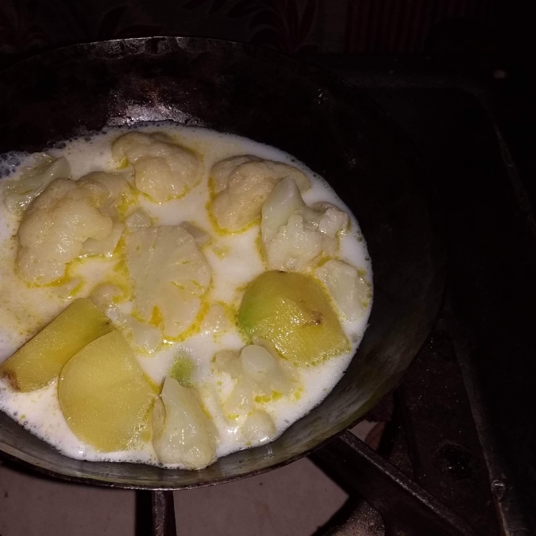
Width of the yellow potato slice at pixel column 106, row 395 greater than 3 in? True or false?
false
Actual length of the cauliflower floret at pixel column 67, row 225, please.
2.7 in
